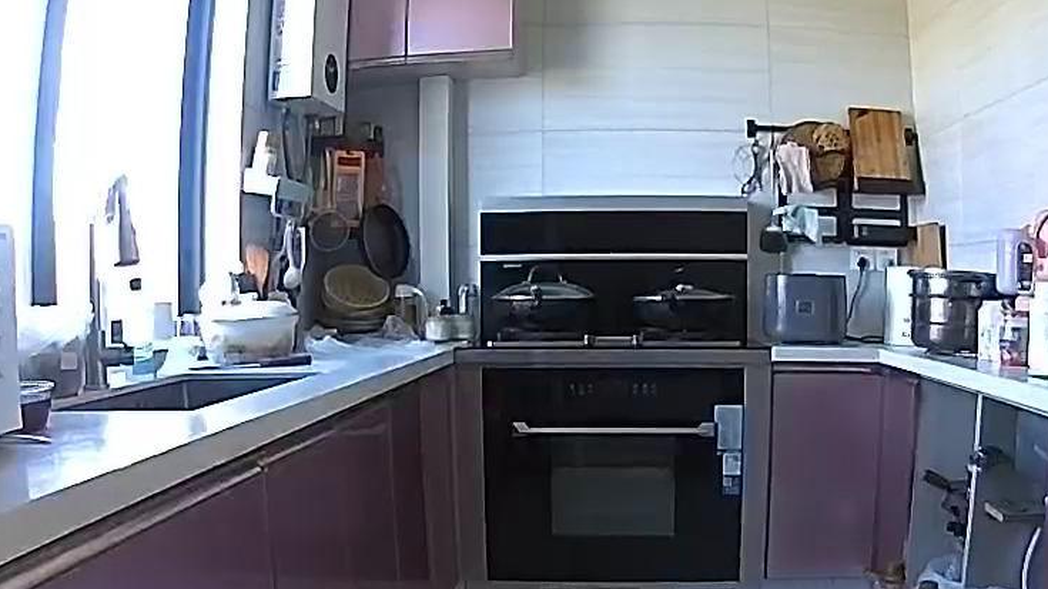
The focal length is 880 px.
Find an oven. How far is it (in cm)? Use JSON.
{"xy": [615, 471], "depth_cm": 256.8}
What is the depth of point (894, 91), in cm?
291.3
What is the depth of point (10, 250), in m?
0.83
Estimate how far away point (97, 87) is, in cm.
173.2
